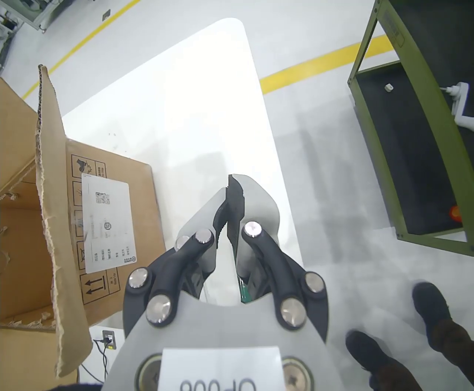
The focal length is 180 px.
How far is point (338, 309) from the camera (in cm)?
71.8
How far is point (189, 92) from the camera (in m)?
0.360
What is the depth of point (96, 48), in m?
1.579
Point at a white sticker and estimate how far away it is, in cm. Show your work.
Location: (109, 240)
Edges: (105, 178), (111, 268)
Apparent size = sqrt((111 - 105)^2 + (268 - 178)^2) = 90 px
Physical size: about 12.1 cm
Depth = focal length * physical size / apparent size = 180 * 12.1 / 90 = 24.2 cm
